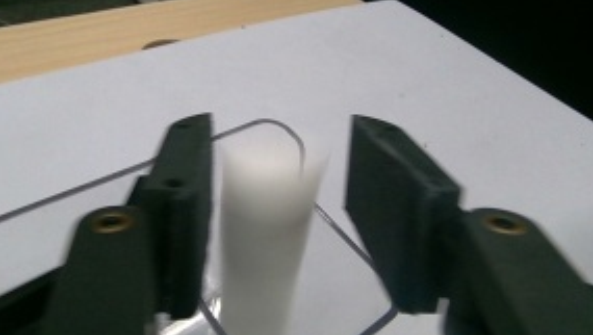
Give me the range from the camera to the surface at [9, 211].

Approx. 7.9 inches.

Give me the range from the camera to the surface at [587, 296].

Approx. 2.5 inches.

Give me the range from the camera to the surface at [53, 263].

Approx. 7.5 inches.

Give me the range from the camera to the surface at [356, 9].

Approx. 17.2 inches.

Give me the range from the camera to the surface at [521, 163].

Approx. 12.8 inches.

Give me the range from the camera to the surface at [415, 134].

Approx. 12.5 inches.

